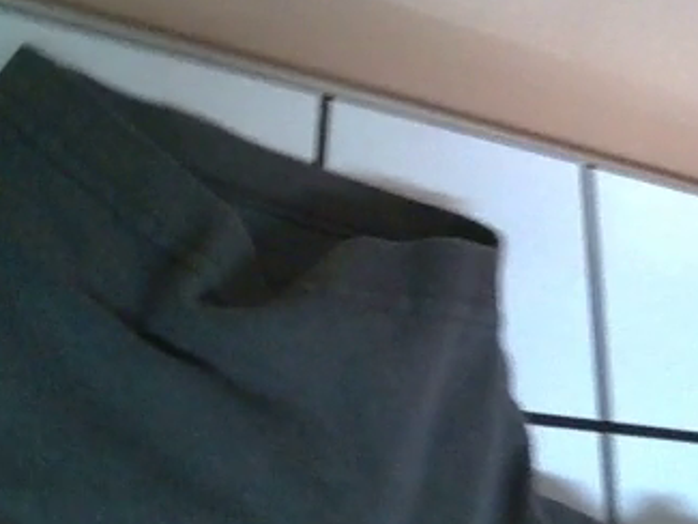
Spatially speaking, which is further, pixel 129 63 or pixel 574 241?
pixel 574 241

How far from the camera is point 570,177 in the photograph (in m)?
0.299

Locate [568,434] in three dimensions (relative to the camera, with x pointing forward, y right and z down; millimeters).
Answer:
(259, 69, 54)

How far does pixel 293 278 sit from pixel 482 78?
9.6 cm

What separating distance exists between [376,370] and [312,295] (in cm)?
2.9

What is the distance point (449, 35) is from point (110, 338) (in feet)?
0.444

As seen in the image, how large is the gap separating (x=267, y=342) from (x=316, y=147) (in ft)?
0.222

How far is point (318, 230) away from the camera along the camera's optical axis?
25.6 centimetres

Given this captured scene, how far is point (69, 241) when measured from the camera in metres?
0.230

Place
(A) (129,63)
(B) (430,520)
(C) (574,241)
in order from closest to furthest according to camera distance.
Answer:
(B) (430,520)
(A) (129,63)
(C) (574,241)

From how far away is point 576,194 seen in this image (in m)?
0.297

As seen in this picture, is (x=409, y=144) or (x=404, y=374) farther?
(x=409, y=144)

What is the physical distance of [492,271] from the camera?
257 millimetres

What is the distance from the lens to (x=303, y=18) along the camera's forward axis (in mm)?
264

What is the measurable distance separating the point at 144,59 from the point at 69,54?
20 millimetres

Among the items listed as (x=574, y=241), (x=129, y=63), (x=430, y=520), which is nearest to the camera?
(x=430, y=520)

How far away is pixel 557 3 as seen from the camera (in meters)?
0.253

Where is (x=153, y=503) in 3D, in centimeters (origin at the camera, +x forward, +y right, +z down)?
(21.4, -4.7, 5.9)

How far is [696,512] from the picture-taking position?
0.863 ft

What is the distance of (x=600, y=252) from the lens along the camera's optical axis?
0.291 m

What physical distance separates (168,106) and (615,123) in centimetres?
15.5

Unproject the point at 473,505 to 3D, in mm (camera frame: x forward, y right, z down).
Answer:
(240, 36, 70)
